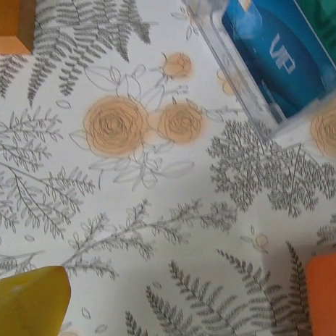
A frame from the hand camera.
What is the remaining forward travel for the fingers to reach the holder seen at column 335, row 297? Around 1.5 inches to go.
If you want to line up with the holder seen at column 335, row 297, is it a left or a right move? That's right.
